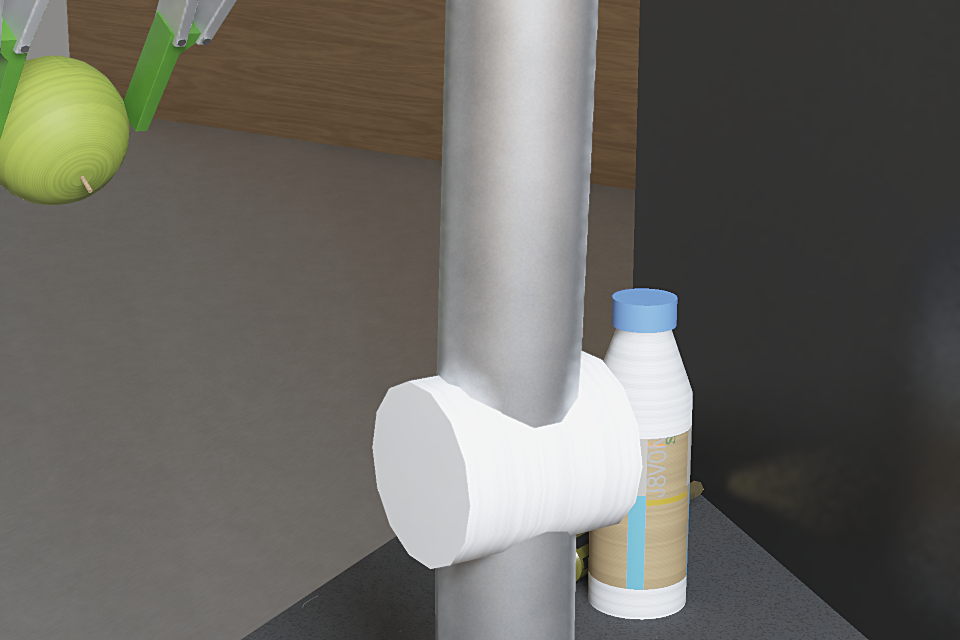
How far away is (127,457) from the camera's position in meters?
3.42

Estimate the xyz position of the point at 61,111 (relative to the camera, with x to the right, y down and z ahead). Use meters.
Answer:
(-0.212, -0.106, 1.019)

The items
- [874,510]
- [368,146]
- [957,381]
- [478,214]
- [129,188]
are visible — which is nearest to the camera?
[478,214]

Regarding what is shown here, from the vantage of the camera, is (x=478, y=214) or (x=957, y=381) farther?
(x=957, y=381)

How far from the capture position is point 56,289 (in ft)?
14.66

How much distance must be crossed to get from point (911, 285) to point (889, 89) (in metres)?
0.09

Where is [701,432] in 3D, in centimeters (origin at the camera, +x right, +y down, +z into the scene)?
(12.1, 6.1, 109.7)

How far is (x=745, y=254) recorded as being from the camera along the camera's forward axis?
3.358 feet

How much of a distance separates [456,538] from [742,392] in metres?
0.39

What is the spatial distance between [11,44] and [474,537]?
1.388 ft

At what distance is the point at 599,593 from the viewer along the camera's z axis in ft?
3.13

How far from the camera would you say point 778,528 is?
3.320ft

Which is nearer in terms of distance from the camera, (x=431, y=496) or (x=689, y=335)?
(x=431, y=496)

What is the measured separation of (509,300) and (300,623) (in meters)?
0.32

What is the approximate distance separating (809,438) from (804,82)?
0.17 meters

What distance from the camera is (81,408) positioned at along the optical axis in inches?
144.68

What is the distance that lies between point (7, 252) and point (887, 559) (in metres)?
4.11

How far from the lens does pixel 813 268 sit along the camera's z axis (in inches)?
37.44

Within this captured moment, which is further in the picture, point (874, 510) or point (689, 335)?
point (689, 335)

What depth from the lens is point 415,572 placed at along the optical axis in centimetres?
100.1

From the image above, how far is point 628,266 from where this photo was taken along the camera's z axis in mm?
4676

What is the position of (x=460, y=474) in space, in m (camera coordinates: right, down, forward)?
(-0.007, 0.052, 0.676)

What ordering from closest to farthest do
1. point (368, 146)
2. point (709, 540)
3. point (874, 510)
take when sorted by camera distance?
1. point (874, 510)
2. point (709, 540)
3. point (368, 146)
